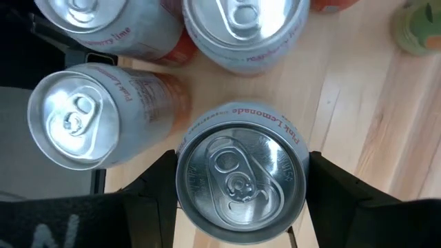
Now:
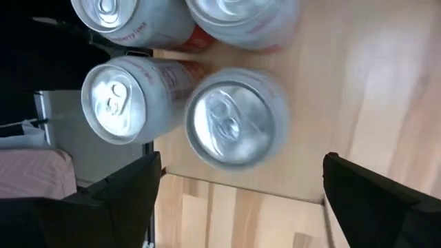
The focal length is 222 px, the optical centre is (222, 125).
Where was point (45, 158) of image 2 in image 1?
out of view
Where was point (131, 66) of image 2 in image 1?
[105, 77]
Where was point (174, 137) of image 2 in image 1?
[136, 155]
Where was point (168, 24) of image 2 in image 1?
[153, 34]
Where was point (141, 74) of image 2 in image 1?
[116, 88]
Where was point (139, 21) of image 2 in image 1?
[122, 26]
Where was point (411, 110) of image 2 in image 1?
[368, 143]
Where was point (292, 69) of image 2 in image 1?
[270, 95]
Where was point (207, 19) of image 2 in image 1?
[208, 38]
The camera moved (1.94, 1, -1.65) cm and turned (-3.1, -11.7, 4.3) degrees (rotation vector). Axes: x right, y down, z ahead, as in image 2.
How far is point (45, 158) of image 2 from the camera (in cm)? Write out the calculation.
Match in image 1: out of view, so can't triangulate
Depth by eye ≈ 148.5 cm
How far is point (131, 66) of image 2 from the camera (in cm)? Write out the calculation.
Match in image 1: (105, 77)
Lens distortion: small
Without the rotation = (105, 77) rotated by (3.1, 11.7, -4.3) degrees = (154, 75)
Disparity in x = 154 - 131 = 23 px
Pixels from centre = 154 - 222 = -68 px
Depth = (focal length · move right - pixels from centre · move ahead) / disparity = (222 · 1.94 - (-68) · (-1.65)) / 23 = (430.68 - 112.2) / 23 = 318.48 / 23 = 13.8 cm
